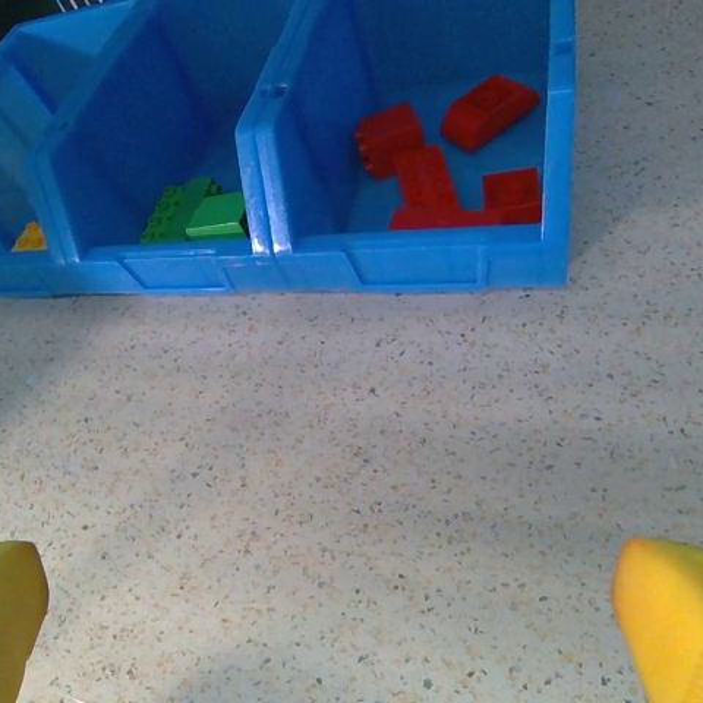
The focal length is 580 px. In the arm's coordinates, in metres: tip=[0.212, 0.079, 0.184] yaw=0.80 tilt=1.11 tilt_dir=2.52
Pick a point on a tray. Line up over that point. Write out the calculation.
Tray: at (434, 267)
Where the gripper would land: (453, 690)
Offset right in the image: about 0.021 m (measured in the arm's xy plane; from this camera angle, the point appears left of the landing spot)
Offset up in the image: about 0.189 m
Image right, in the arm's axes = (cos(yaw), sin(yaw)) = (cos(0.80), sin(0.80)) = (0.697, 0.717)
Image up, in the arm's axes = (-sin(yaw), cos(yaw)) = (-0.717, 0.697)
Move = offset right * image right + offset up * image up = 0.021 * (0.697, 0.717) + 0.189 * (-0.717, 0.697) = (-0.121, 0.147) m
Goal = tip + move = (0.212, 0.079) + (-0.121, 0.147) = (0.091, 0.226) m
Length of the move = sqrt((-0.121)^2 + 0.147^2) = 0.190 m
Lined up before the move (within 0.02 m)? 0.190 >= 0.02, so no
